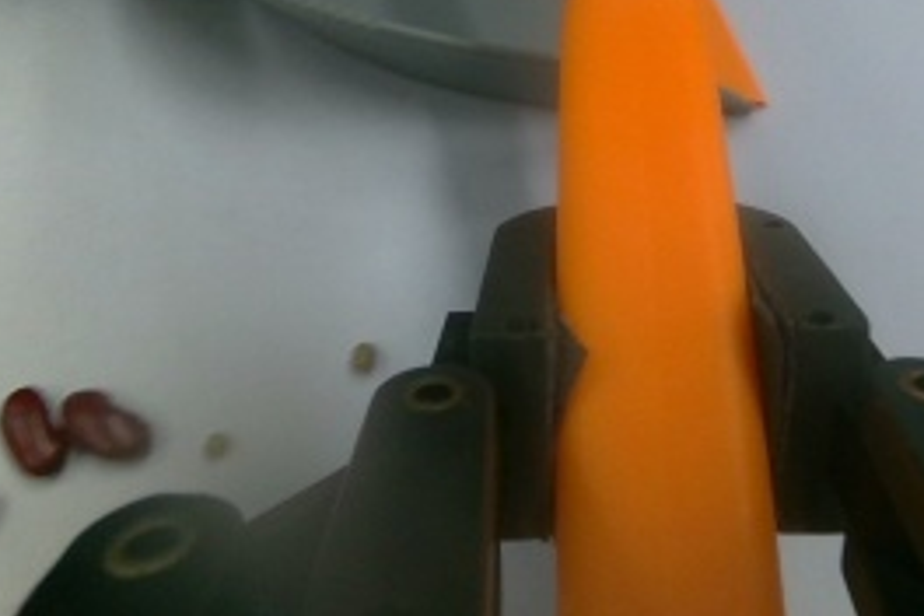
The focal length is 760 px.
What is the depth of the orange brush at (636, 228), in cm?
8.5
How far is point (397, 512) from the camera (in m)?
0.06
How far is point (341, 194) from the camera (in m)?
0.17
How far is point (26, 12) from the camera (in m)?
0.18
